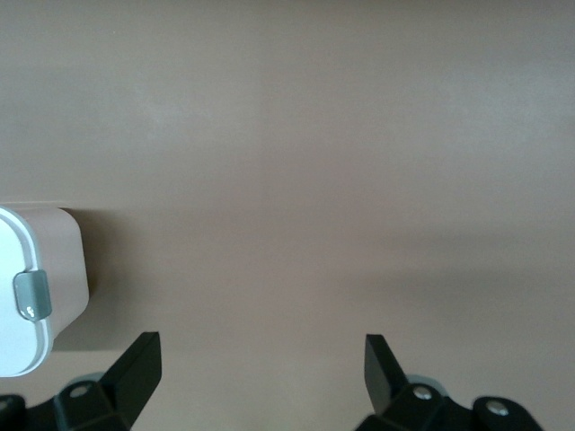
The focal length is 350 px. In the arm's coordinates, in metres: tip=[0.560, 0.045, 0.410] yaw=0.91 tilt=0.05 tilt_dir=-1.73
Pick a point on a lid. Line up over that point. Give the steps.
Lid: pixel (24, 295)
Spot straight below the gripper: (291, 218)
Error right in the picture ≈ -0.336 m
Error up in the picture ≈ -0.075 m
Picture right, in the arm's axes = (cos(yaw), sin(yaw)) = (cos(0.91), sin(0.91)) = (0.614, 0.790)
Picture up, in the arm's axes = (-sin(yaw), cos(yaw)) = (-0.790, 0.614)
Move = error right × picture right + error up × picture up = -0.336 × (0.614, 0.790) + (-0.075) × (-0.790, 0.614) = (-0.147, -0.311) m
Target = tip + move = (0.560, 0.045) + (-0.147, -0.311) = (0.413, -0.266) m
Length of the move = √((-0.147)² + (-0.311)²) = 0.344 m
Lined up before moving (within 0.02 m)? 0.344 ≥ 0.02, so no
